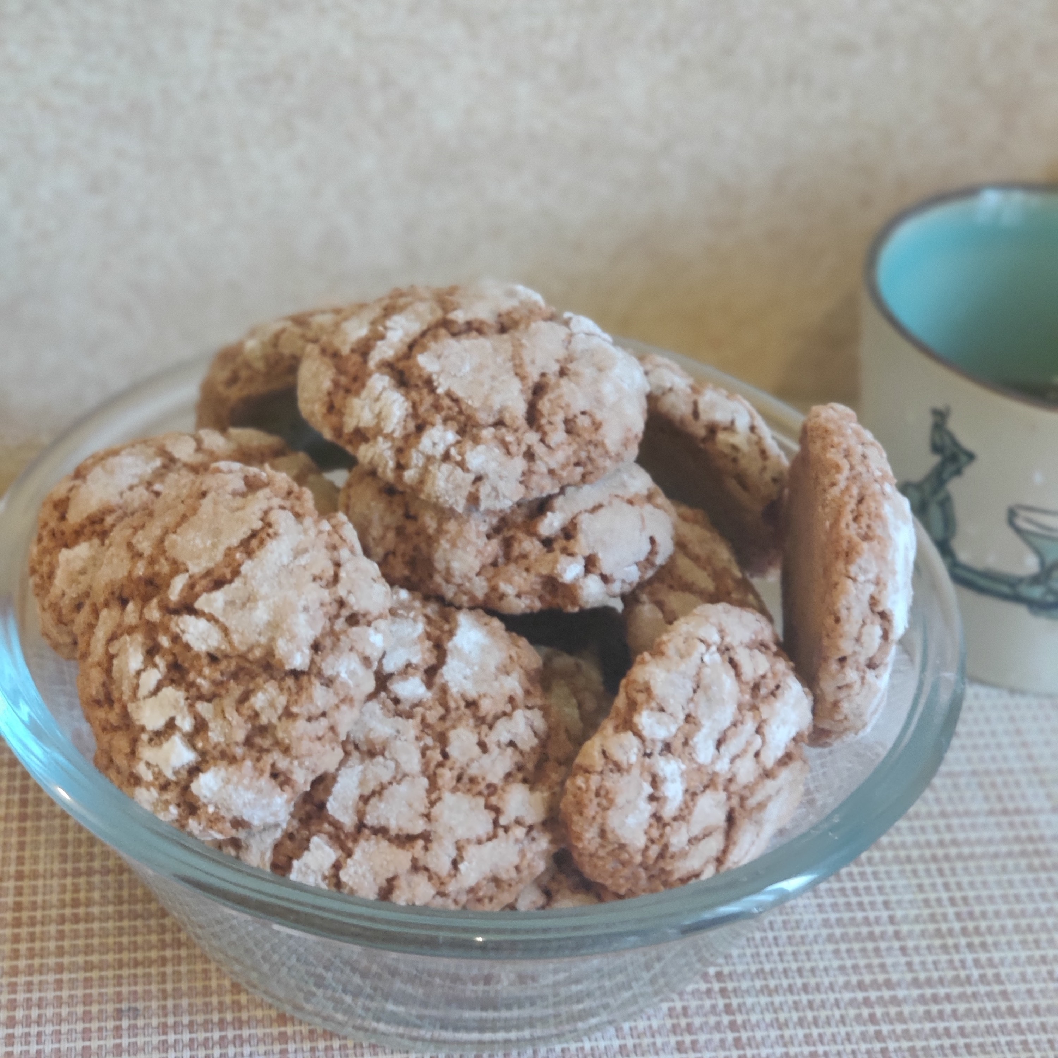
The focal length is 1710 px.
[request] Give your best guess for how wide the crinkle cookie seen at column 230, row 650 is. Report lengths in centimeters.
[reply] 6.3 centimeters
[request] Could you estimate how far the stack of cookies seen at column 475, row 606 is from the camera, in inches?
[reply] 12.3 inches
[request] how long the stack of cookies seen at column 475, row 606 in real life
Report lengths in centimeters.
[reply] 15.2 centimeters
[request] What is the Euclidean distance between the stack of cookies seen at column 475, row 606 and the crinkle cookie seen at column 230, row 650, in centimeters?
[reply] 4.8 centimeters
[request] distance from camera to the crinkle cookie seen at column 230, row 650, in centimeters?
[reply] 28.7 centimeters
